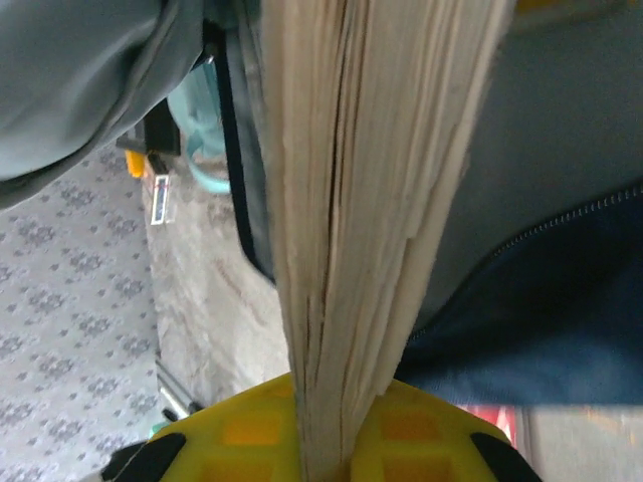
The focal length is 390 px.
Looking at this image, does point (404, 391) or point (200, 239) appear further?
point (200, 239)

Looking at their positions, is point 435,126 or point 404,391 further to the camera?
point 404,391

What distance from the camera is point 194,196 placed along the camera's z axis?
0.490 meters

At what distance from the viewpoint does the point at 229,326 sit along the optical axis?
1.485ft

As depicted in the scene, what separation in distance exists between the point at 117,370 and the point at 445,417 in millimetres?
802

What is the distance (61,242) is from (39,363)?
20.6cm

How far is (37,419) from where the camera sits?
2.157 feet

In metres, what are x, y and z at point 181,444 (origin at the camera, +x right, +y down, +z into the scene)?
(-0.022, 0.032, 0.061)

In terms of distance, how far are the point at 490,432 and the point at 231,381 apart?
0.448m

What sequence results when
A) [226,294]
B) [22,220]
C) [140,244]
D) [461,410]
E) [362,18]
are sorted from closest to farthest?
[362,18] → [461,410] → [226,294] → [22,220] → [140,244]

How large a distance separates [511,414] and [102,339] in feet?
2.383

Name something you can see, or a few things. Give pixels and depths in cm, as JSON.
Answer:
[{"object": "book", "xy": [372, 181], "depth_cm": 5.3}]

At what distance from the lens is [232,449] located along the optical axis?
6.0 cm

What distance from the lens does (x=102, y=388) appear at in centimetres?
71.5

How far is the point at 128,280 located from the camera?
0.728m

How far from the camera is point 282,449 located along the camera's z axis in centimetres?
6.0

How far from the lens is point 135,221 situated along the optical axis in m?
0.729

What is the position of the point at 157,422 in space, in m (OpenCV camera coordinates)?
(-0.331, 0.362, 0.778)
